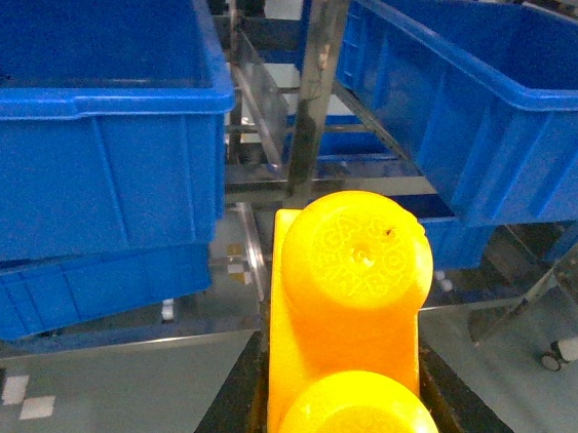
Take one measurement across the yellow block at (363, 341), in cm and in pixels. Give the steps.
Physical span ~ 2.7 cm
Edges: (270, 341), (417, 341)
Span in the image = 417 - 270 = 147 px
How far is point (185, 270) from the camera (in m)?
0.886
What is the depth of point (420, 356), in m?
0.080
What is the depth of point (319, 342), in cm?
7.7
